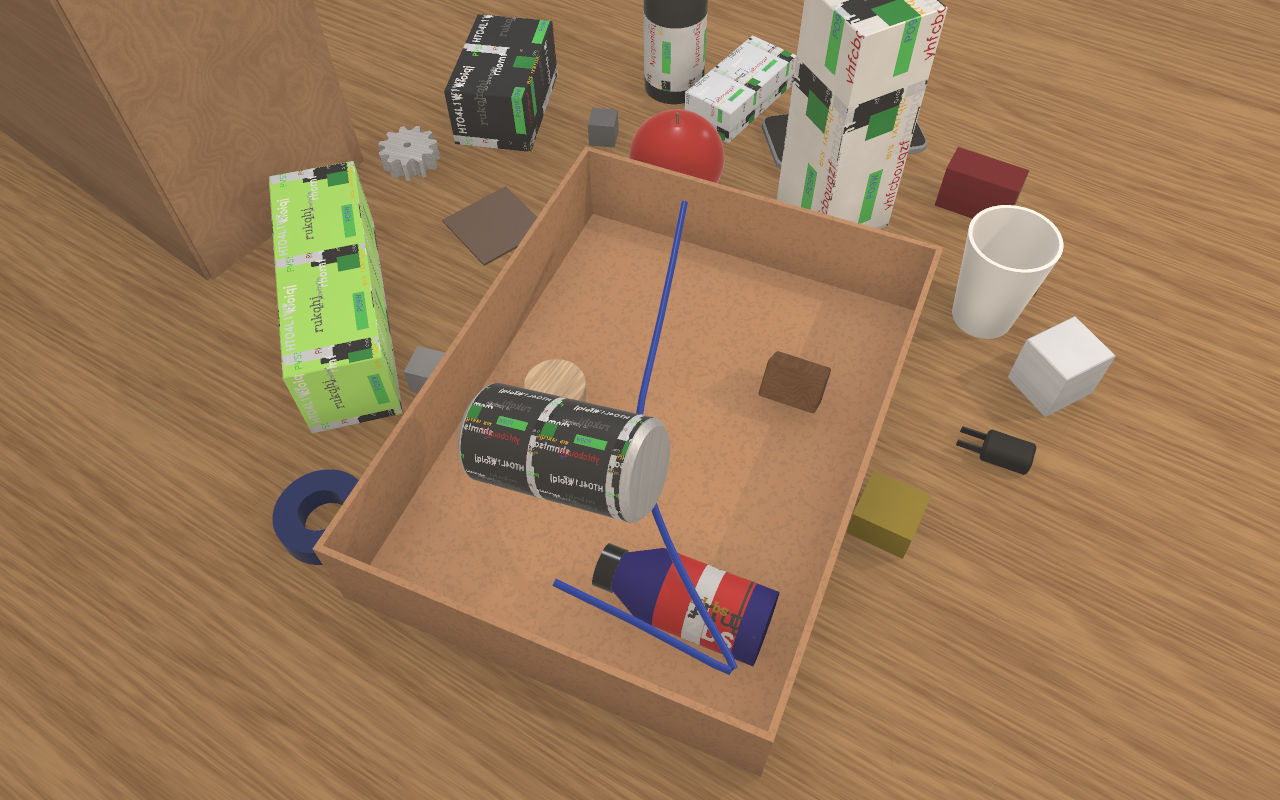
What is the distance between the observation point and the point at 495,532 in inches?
27.14

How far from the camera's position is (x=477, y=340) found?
723mm

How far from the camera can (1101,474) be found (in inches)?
28.08

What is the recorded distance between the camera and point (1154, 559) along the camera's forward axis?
2.213ft

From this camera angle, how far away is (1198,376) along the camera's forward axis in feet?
2.500

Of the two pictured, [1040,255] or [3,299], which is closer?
[1040,255]

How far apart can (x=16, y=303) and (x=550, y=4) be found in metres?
0.597

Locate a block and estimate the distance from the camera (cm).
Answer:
(979,183), 83.1 cm

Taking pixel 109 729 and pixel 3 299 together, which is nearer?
pixel 109 729

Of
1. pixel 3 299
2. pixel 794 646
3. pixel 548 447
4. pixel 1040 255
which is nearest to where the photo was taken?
pixel 548 447

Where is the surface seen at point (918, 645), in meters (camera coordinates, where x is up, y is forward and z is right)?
(-0.161, 0.642, 0.183)

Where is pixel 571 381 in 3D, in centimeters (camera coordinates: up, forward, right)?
(1.4, 72.6, -5.1)

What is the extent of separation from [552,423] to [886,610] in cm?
26.1

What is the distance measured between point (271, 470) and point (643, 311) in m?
0.313

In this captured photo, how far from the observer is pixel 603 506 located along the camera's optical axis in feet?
1.917

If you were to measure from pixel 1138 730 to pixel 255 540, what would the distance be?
0.599 m

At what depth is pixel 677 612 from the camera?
2.000 feet

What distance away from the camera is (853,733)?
61.0 cm
